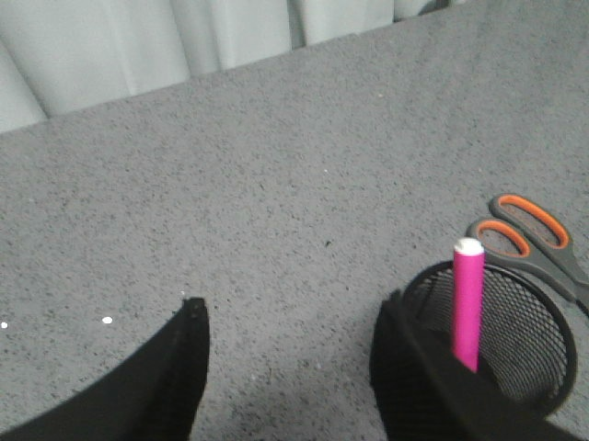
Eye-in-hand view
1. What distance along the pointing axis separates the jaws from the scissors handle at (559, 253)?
23.4 cm
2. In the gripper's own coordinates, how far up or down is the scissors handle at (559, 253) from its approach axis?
down: 9.8 cm
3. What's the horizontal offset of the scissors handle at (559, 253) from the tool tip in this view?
right: 21.8 cm
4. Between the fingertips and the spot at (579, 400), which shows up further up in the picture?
the fingertips
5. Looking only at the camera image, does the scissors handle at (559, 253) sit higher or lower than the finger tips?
higher
